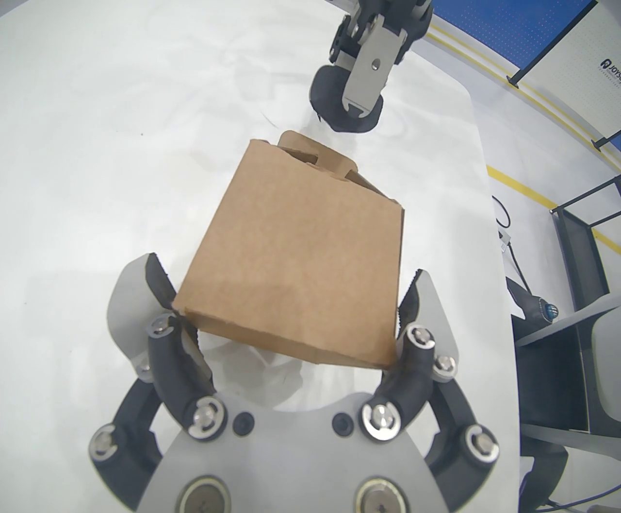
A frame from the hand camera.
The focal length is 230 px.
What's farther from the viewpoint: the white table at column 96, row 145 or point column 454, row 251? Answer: Point column 454, row 251.
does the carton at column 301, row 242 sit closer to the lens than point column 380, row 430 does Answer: No.
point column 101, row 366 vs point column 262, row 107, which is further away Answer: Point column 262, row 107.
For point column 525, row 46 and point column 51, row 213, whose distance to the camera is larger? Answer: Point column 525, row 46.
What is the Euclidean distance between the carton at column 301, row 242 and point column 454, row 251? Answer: Approx. 222 mm.
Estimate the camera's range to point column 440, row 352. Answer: Approx. 81 mm.
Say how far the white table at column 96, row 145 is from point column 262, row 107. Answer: Approx. 147 mm.
